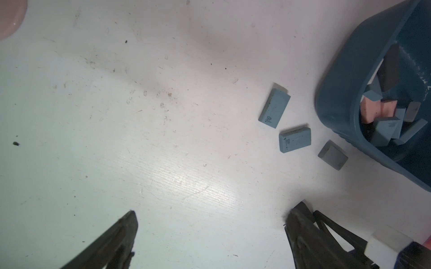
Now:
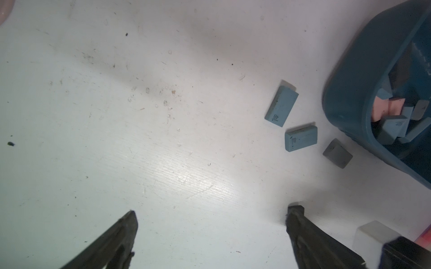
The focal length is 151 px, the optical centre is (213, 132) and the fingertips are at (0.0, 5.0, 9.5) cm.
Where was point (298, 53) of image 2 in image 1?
[289, 58]
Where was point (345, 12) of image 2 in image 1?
[333, 19]
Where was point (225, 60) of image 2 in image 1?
[219, 65]
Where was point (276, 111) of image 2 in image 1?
[269, 113]
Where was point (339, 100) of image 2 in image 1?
[329, 101]
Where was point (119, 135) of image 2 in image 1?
[117, 136]
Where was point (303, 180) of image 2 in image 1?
[299, 182]
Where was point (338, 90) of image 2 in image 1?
[328, 92]
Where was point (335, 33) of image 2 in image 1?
[324, 38]
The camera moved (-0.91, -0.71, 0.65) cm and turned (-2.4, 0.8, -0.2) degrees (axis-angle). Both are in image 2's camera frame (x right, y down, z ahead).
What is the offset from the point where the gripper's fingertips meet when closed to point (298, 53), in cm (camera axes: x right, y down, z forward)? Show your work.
In image 1: (289, 58)
Lens distortion: small
Without the rotation = (289, 58) rotated by (2.4, -0.8, 0.2) degrees = (288, 51)
Parallax in x = 288 − 298 = -10 px
Pixels from centre = 288 − 213 = 75 px
Depth = (focal length × move right − pixels from centre × move ahead) ÷ parallax = (151 × (-0.91) − 75 × 0.65) ÷ (-10) = (-137.41 − 48.75) ÷ (-10) = -186.16 ÷ (-10) = 18.6 cm
Right of the camera ≈ 10.5 cm
Down from the camera ≈ -9.1 cm
Offset = (right, down, depth) − fingertips = (10.5, -9.1, 18.6) − (0.0, 5.0, 9.5) = (10.5, -14.1, 9.1) cm
Between the fingers? no
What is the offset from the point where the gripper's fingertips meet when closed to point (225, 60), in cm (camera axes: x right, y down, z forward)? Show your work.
In image 1: (219, 65)
Lens distortion: small
Without the rotation = (219, 65) rotated by (2.4, -0.8, 0.2) degrees = (217, 57)
Parallax in x = 217 − 225 = -8 px, too small to triangulate
Estimated depth ≈ 17.2 cm
Right of the camera ≈ 1.5 cm
Down from the camera ≈ -7.7 cm
Offset = (right, down, depth) − fingertips = (1.5, -7.7, 17.2) − (0.0, 5.0, 9.5) = (1.5, -12.7, 7.7) cm
Between the fingers? no
